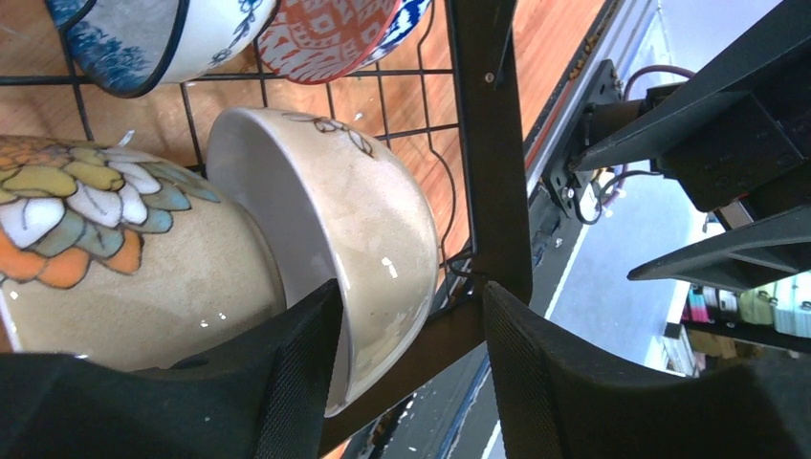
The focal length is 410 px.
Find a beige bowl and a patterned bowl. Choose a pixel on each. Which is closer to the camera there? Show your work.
Beige bowl: pixel (330, 193), depth ≈ 11.4 cm
Patterned bowl: pixel (144, 43), depth ≈ 14.7 cm
Comparison: 11.4 < 14.7
Closer: beige bowl
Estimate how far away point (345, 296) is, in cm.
11.0
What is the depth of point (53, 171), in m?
0.088
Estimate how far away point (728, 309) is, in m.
3.382
